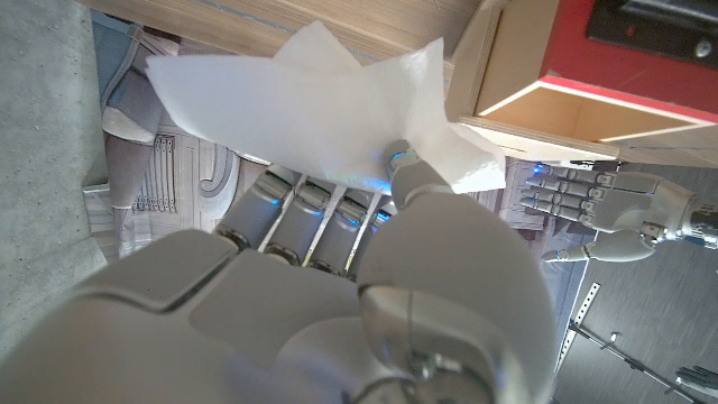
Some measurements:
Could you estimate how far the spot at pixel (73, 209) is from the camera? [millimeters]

approx. 597 mm

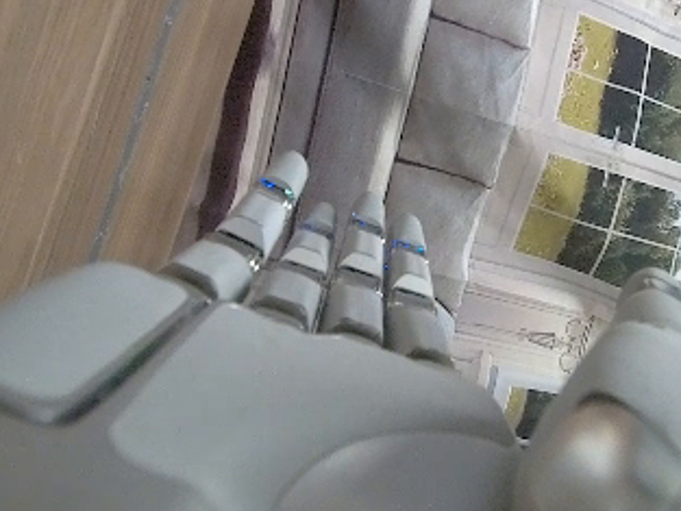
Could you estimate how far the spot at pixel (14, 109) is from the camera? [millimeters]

approx. 246 mm

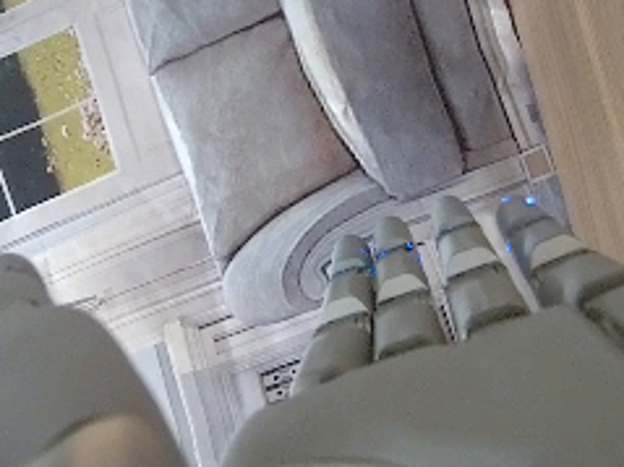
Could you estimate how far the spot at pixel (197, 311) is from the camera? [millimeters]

approx. 570 mm

